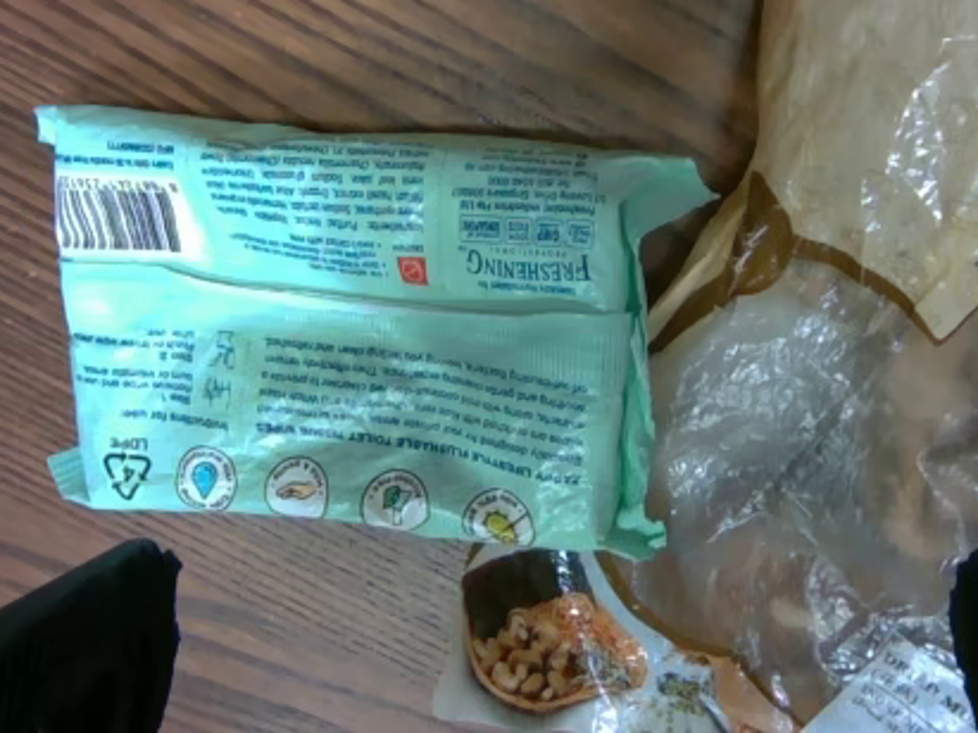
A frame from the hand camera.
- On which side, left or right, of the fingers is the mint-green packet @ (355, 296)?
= left
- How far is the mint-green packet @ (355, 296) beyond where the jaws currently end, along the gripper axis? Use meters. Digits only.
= 0.049
